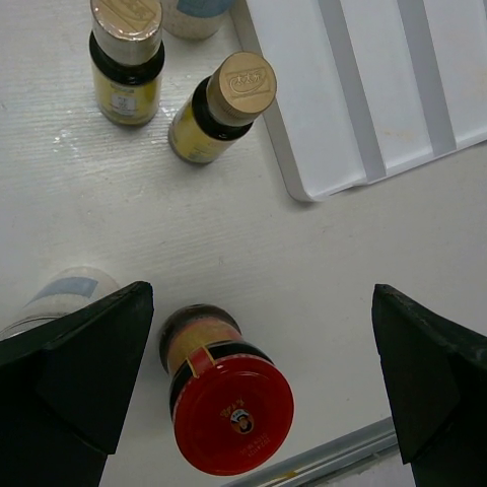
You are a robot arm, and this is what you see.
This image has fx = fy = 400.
I need to move sideways to line up with the red-lidded jar located at [231, 400], and the move is 1.7cm to the left.
For the fingers to line up with the slim yellow bottle located at [127, 50], the hand should shift 5.8cm to the left.
The slim yellow bottle located at [127, 50] lies ahead of the gripper tips, along the gripper axis, by 9.0cm.
